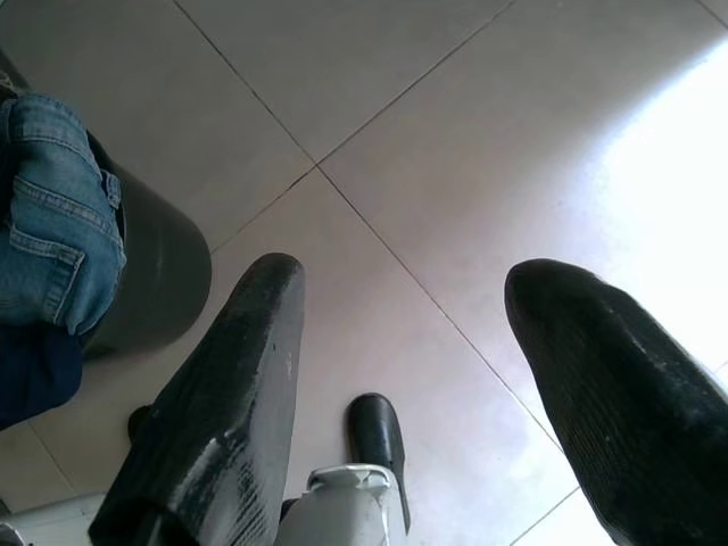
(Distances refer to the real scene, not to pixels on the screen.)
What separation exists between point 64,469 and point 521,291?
0.795 metres

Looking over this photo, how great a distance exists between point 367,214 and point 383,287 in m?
0.109

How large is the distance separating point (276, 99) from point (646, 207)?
56.8 cm

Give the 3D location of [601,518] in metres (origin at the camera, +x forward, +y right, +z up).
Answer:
(0.068, 0.035, -0.037)

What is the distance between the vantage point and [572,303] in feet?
0.246

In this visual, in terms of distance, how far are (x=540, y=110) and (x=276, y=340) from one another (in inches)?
27.37

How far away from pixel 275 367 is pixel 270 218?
632 mm

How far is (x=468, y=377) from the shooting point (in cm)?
62.9

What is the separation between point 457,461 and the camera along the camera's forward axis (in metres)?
0.615

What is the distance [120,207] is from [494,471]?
55.1cm

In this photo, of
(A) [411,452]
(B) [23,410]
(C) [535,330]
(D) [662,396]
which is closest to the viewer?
(D) [662,396]

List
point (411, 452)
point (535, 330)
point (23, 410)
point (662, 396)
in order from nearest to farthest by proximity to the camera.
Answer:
1. point (662, 396)
2. point (535, 330)
3. point (23, 410)
4. point (411, 452)

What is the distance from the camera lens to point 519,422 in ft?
2.019

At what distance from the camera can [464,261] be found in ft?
2.128

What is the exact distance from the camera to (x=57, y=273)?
35.2 centimetres

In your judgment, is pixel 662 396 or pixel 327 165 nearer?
pixel 662 396

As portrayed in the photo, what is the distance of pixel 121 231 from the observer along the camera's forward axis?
40.1cm

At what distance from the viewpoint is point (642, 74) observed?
0.663 m

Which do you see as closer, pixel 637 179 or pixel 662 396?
pixel 662 396

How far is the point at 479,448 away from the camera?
2.018 feet

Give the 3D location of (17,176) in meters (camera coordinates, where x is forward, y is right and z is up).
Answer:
(0.348, -0.267, 0.070)

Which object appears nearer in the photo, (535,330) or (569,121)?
(535,330)

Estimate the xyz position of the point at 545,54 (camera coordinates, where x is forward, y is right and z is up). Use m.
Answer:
(0.672, 0.268, 0.318)
